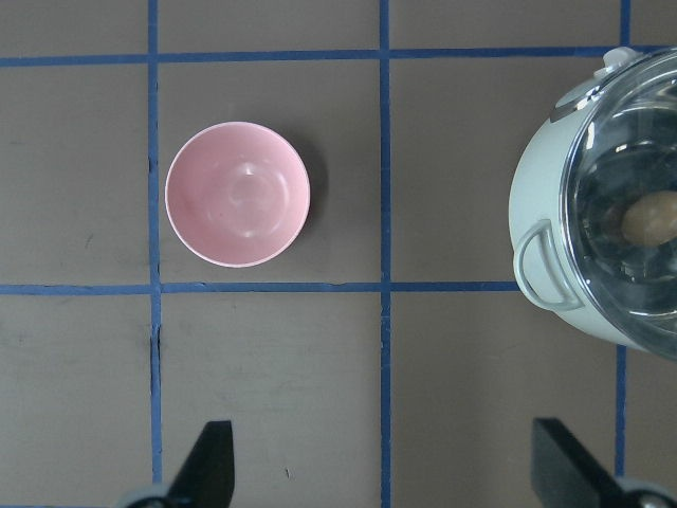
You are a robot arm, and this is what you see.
**Question:** Would a 0.17 m slot accommodate the pink bowl seen at column 238, row 187 widthwise?
**Answer:** yes

**Question:** What depth would a depth sensor at the camera report for the egg seen at column 650, row 219?
**Answer:** The camera sees the egg seen at column 650, row 219 at a depth of 0.441 m.

